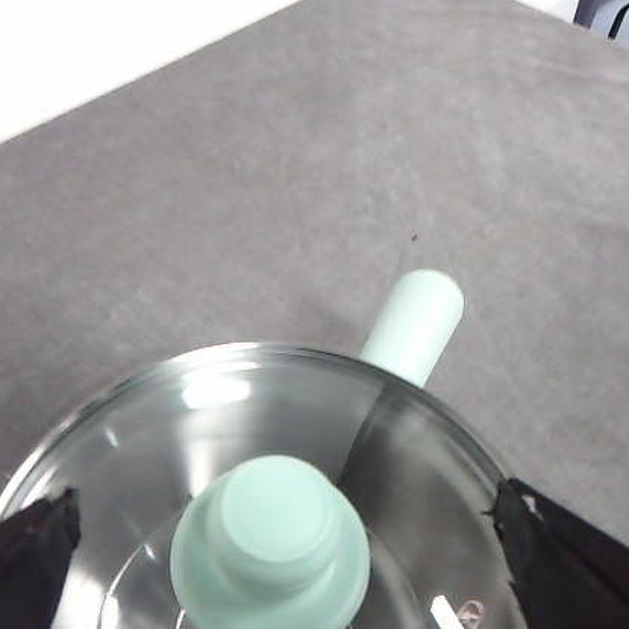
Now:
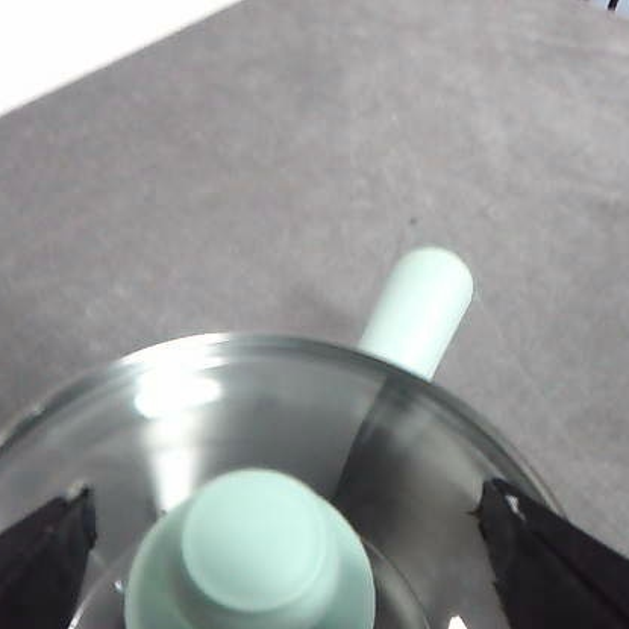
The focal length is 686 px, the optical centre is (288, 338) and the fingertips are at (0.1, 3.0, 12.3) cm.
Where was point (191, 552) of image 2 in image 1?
[228, 515]
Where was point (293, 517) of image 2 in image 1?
[307, 493]
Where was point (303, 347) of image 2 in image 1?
[314, 356]
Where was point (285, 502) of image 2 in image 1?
[302, 481]
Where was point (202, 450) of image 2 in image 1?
[225, 442]
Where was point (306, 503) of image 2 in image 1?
[318, 484]
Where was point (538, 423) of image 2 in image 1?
[523, 428]
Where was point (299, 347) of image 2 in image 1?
[311, 356]
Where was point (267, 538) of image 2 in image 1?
[287, 507]
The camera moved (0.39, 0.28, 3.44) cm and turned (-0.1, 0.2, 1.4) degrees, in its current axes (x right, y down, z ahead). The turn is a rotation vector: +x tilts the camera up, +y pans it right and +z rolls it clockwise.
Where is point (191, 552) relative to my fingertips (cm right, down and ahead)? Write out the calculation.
Same point in image 1: (228, 515)
Lens distortion: small
Without the rotation = (228, 515) rotated by (0.1, -0.2, -1.4) degrees = (230, 515)
Shift in x = 230 - 191 = 39 px
Pixels from centre = 230 - 288 = -58 px
Depth = (focal length × move right - pixels from centre × move ahead) / shift = (686 × 0.39 - (-58) × 3.44) / 39 = (267.54 - (-199.52)) / 39 = 467.06 / 39 = 12.0 cm
Right of the camera = (x - centre x) × depth / focal length = (191 - 288) × 12.0 / 686 = -1.7 cm
Down from the camera = (y - centre y) × depth / focal length = (552 - 338) × 12.0 / 686 = 3.7 cm
Offset = (right, down, depth) - fingertips = (-1.7, 3.7, 12.0) - (0.1, 3.0, 12.3) = (-1.8, 0.7, -0.3) cm
Between the fingers? yes
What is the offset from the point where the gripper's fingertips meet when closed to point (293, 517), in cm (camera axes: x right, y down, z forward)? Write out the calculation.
Same point in image 1: (307, 493)
Lens distortion: small
Without the rotation = (307, 493) rotated by (0.1, -0.2, -1.4) degrees = (308, 491)
Shift in y = 491 - 517 = -26 px
Pixels from centre = 491 - 338 = 153 px
Depth = (focal length × move down - pixels from centre × move ahead) / shift = (686 × 0.28 - 153 × 3.44) / (-26) = (192.08 - 526.32) / (-26) = -334.24 / (-26) = 12.9 cm
Right of the camera = (x - centre x) × depth / focal length = (293 - 288) × 12.9 / 686 = 0.1 cm
Down from the camera = (y - centre y) × depth / focal length = (517 - 338) × 12.9 / 686 = 3.4 cm
Offset = (right, down, depth) - fingertips = (0.1, 3.4, 12.9) - (0.1, 3.0, 12.3) = (0.0, 0.4, 0.6) cm
Between the fingers? yes
